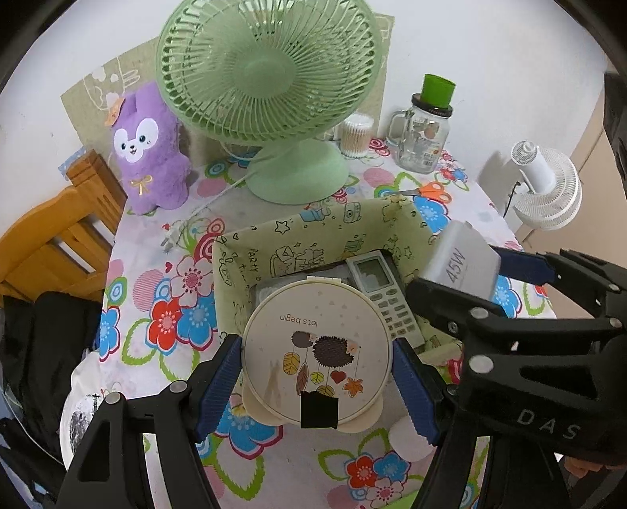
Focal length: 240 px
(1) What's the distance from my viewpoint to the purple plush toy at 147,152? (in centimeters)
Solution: 28.3 centimeters, roughly.
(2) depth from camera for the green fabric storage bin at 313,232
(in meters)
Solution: About 0.229 meters.
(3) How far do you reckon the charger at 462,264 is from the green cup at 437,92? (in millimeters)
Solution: It's about 328 millimeters.
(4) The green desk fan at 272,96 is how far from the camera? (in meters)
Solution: 0.184 meters.
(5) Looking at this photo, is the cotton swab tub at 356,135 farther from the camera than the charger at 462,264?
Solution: Yes
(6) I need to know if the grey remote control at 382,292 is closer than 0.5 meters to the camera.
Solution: Yes
